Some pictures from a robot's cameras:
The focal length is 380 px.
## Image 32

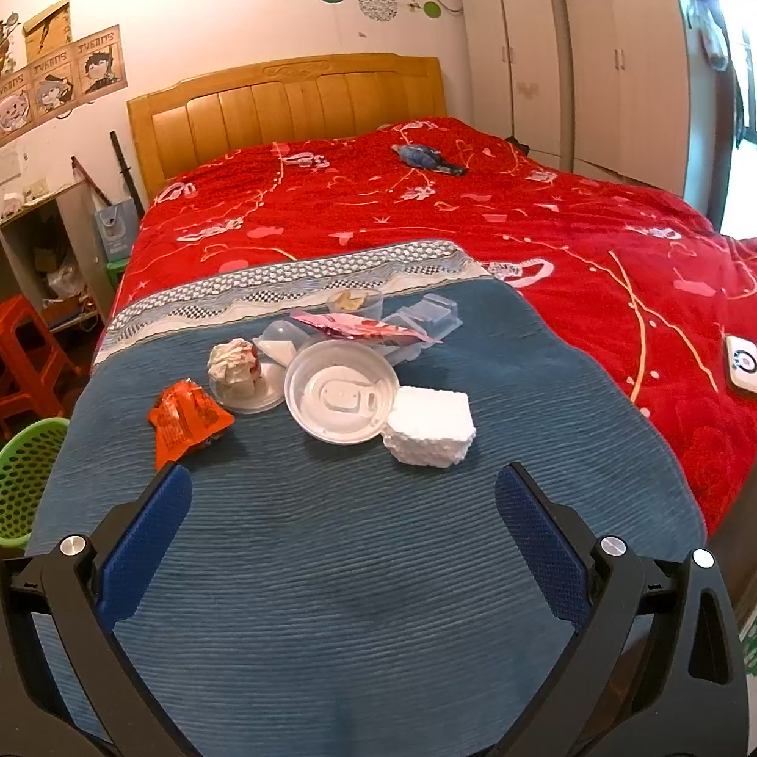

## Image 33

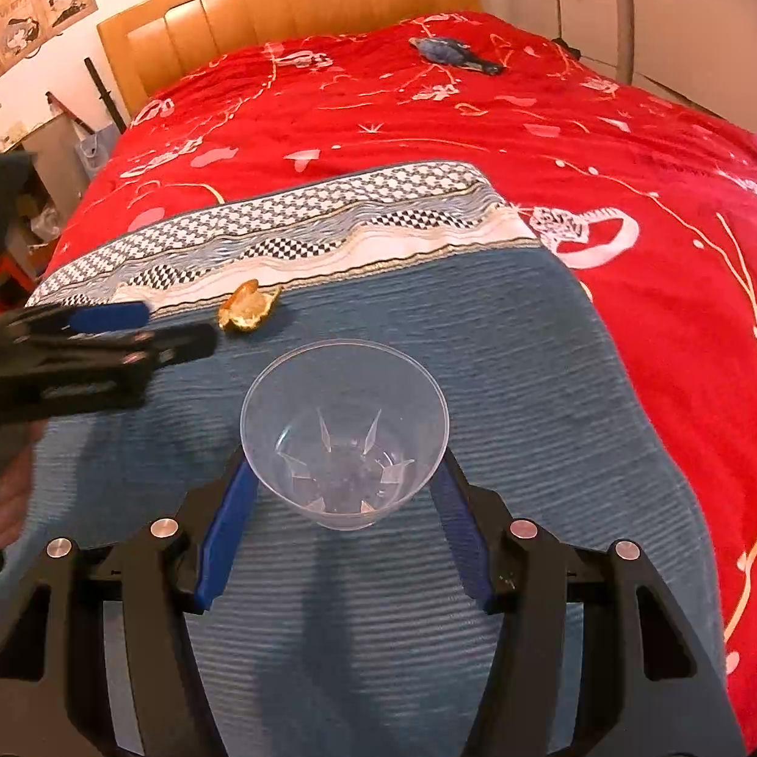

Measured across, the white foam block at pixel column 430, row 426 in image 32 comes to six centimetres.
